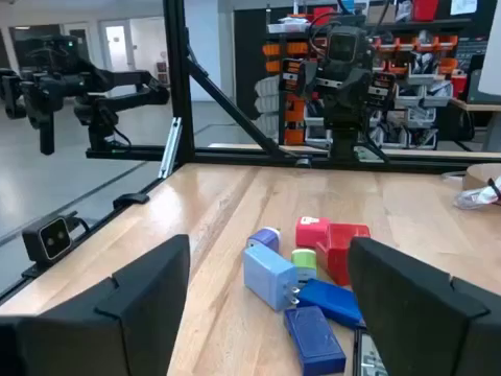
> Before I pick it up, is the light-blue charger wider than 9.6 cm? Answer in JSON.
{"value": false}
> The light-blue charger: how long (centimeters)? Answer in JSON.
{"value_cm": 6.8}
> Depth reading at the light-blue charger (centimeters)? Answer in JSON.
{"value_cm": 32.4}
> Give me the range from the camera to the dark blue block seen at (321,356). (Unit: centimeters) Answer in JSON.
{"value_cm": 26.5}
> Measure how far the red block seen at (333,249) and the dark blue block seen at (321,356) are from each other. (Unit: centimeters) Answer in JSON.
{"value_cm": 12.7}
